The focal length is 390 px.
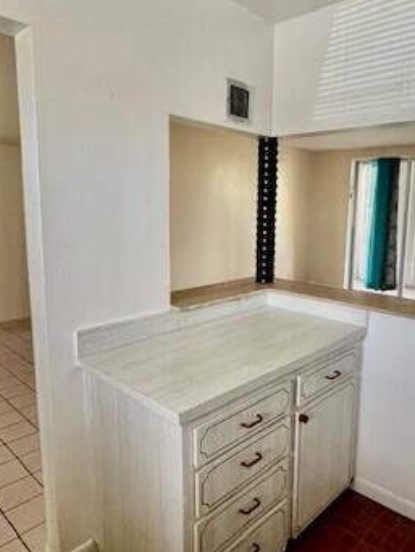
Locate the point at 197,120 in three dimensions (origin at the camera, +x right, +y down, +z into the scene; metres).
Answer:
(-0.03, -0.72, 1.81)

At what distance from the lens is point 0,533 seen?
182 cm

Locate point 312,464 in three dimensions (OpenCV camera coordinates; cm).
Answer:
(45, 78, 162)

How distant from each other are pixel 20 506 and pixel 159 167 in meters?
1.70

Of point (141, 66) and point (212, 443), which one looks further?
point (141, 66)

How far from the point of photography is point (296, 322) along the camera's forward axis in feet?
6.35

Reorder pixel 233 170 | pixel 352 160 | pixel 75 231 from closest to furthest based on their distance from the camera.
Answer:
1. pixel 75 231
2. pixel 233 170
3. pixel 352 160

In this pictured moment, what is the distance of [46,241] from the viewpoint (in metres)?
1.42

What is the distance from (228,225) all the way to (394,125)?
1622 mm

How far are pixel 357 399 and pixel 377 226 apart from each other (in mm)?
2569

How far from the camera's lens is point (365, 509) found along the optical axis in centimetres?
181

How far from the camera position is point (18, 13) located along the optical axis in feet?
4.17

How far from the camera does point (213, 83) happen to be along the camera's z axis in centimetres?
182

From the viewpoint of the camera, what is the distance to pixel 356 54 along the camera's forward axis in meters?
1.75

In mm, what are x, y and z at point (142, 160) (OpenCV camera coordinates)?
(-246, -468, 1616)

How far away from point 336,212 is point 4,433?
3406mm

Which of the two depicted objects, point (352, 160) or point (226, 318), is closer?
point (226, 318)

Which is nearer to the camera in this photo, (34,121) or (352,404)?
(34,121)

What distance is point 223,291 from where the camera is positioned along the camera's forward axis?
2196 mm

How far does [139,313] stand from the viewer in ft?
5.58

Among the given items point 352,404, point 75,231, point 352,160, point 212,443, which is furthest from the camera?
point 352,160

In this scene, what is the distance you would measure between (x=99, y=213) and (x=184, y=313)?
23.5 inches

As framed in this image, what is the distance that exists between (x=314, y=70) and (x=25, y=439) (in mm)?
2639
